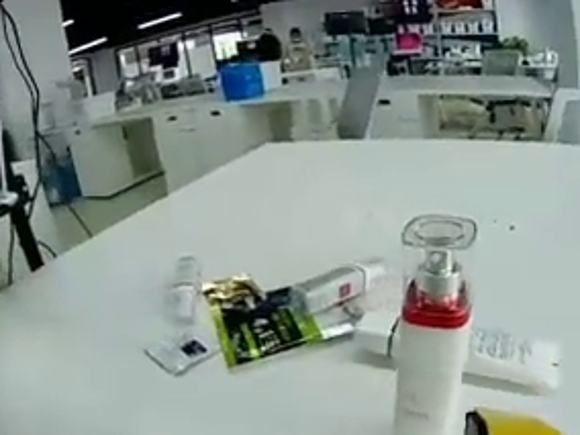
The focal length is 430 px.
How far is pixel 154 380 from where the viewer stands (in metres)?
0.368

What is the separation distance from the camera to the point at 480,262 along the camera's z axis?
0.495 m

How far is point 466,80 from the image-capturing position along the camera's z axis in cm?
271.9

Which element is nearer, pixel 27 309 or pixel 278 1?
pixel 27 309

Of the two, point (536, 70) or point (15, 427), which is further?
point (536, 70)

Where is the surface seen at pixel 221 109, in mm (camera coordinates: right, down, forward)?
(-447, -730, 2806)

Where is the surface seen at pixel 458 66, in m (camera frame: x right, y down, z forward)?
(2.090, -1.822, 4.741)

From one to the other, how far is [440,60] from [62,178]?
14.652ft

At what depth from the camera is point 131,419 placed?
318 mm

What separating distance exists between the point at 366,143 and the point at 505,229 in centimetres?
65.7

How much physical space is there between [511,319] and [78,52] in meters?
5.958

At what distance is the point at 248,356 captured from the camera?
38.9 cm

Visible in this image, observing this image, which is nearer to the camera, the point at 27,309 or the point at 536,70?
the point at 27,309

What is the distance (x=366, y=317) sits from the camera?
380mm

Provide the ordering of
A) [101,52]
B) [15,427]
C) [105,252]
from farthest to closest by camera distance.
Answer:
1. [101,52]
2. [105,252]
3. [15,427]

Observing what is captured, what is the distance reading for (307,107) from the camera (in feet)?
10.425

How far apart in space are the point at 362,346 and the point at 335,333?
0.135 feet

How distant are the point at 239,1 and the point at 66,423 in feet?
19.342

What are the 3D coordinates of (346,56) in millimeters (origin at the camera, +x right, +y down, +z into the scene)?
(772, -2090, 5313)

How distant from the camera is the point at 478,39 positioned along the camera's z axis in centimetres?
514.2

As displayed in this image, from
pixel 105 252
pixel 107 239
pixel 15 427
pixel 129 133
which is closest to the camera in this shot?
pixel 15 427

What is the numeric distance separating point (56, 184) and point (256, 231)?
147.75 inches

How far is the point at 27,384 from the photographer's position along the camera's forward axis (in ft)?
1.185
